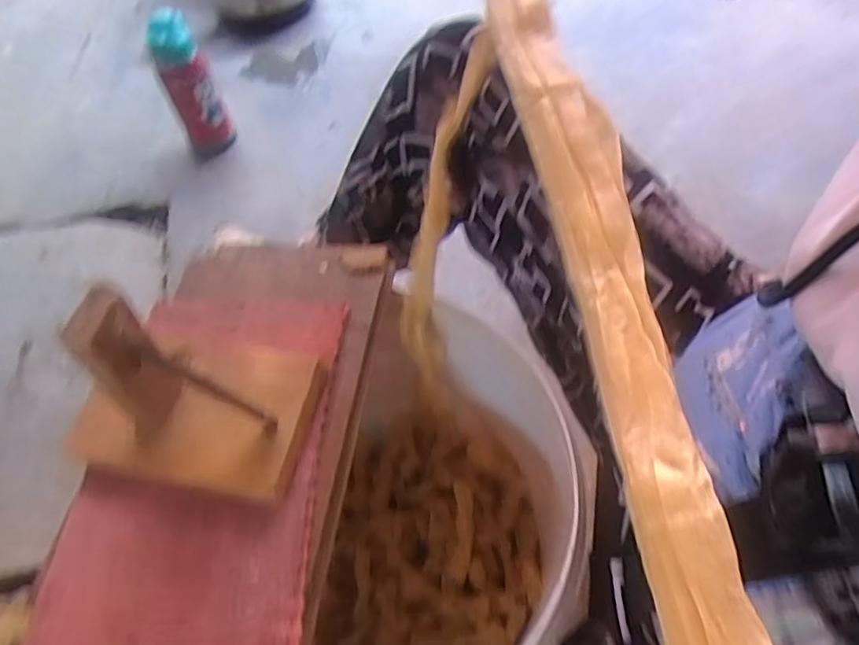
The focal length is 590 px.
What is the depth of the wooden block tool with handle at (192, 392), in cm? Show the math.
Opposite edges: (60, 335), (311, 423)
Physical size ≈ 14.8 cm
Apparent size = sqrt((311 - 60)^2 + (423 - 335)^2) = 266 px
Distance = focal length * physical size / apparent size = 590 * 14.8 / 266 = 32.8 cm
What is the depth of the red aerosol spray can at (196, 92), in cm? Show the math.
Opposite edges: (155, 10), (222, 153)
Physical size ≈ 24.5 cm
Apparent size = sqrt((222 - 155)^2 + (153 - 10)^2) = 158 px
Distance = focal length * physical size / apparent size = 590 * 24.5 / 158 = 91.5 cm
